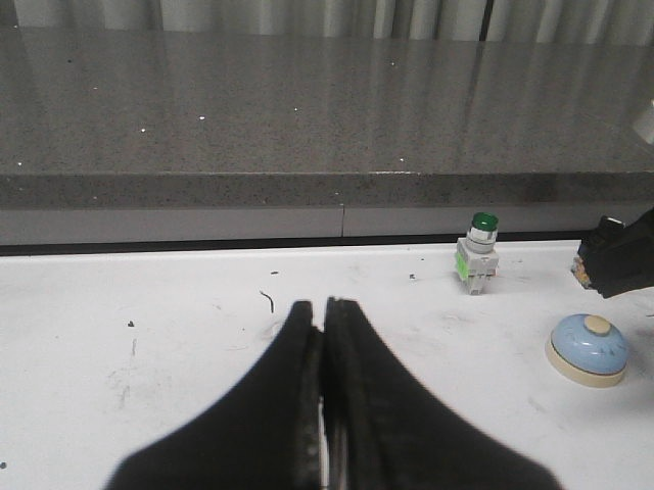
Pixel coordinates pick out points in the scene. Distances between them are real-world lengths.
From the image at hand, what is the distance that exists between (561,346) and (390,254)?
0.652 ft

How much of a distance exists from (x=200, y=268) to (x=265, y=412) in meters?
0.47

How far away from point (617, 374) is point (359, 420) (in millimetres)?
420

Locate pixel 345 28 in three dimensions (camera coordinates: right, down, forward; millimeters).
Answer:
(39, -415, 1075)

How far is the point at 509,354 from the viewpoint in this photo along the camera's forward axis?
0.44 meters

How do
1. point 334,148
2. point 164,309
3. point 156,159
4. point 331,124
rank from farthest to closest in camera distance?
point 331,124, point 334,148, point 156,159, point 164,309

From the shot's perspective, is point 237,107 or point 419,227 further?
point 237,107

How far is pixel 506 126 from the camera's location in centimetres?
65.8

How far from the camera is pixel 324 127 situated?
62.8 centimetres

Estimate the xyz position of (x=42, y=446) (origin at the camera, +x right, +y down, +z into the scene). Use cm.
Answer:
(-19.6, 15.4, 34.7)

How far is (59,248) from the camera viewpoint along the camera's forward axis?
21.12 inches

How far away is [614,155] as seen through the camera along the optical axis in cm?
59.1

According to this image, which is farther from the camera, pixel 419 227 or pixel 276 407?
pixel 419 227

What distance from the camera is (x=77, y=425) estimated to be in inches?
14.29

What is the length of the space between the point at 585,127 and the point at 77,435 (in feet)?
2.18

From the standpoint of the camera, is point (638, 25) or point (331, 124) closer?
point (331, 124)

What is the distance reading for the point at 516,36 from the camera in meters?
1.12

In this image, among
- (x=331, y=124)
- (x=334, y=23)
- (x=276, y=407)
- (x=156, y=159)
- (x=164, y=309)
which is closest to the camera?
(x=276, y=407)

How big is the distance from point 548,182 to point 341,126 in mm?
250

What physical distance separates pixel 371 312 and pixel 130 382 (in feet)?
0.71

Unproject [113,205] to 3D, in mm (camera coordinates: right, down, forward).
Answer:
(-217, -17, 511)

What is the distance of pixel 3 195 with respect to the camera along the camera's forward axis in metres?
0.49

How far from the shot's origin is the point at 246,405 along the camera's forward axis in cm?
7.4
